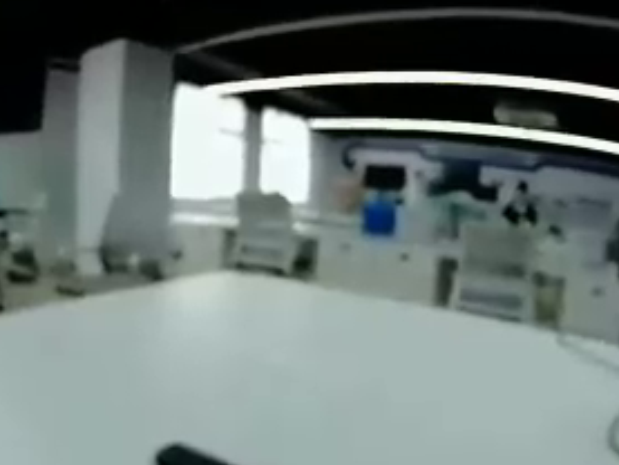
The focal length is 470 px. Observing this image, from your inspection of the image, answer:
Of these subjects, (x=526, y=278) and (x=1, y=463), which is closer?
(x=1, y=463)

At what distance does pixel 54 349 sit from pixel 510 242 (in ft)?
8.167

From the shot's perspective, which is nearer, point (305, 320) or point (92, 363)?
point (92, 363)

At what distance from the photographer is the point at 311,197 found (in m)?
5.133

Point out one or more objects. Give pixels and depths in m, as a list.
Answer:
- worktop (454, 403): 0.563 m

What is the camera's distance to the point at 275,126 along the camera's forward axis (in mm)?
5143

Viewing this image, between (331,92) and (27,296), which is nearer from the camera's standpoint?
(27,296)

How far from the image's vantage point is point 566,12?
3055 millimetres

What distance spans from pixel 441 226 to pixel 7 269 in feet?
9.847

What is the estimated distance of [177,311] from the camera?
2.850 feet

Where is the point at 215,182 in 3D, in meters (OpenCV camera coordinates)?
(-0.974, -0.541, 4.926)

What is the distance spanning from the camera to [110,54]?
3811mm

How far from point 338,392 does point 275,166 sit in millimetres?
4659

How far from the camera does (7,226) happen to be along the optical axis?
2.046m

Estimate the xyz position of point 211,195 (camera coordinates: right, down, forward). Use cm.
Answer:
(-100.8, -39.2, 484.5)

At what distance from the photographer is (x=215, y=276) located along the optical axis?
1277mm

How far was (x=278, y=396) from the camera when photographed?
53.7cm

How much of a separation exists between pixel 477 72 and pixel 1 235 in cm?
403.7
